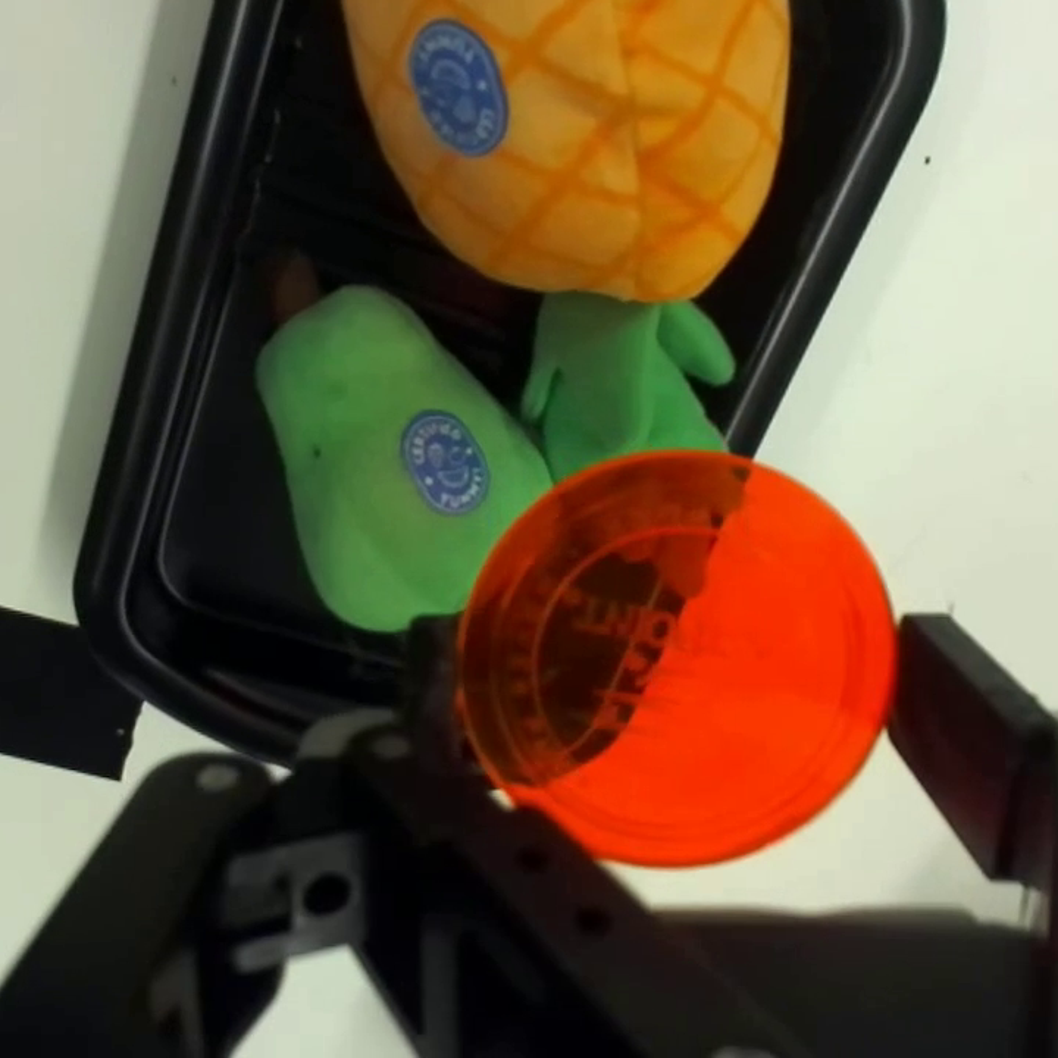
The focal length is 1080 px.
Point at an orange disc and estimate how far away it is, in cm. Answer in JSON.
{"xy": [676, 629], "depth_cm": 16.0}
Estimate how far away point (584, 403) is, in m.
0.24
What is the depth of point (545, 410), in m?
0.25
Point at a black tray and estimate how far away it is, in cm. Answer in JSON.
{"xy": [206, 622], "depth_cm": 30.2}
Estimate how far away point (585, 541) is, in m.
0.16
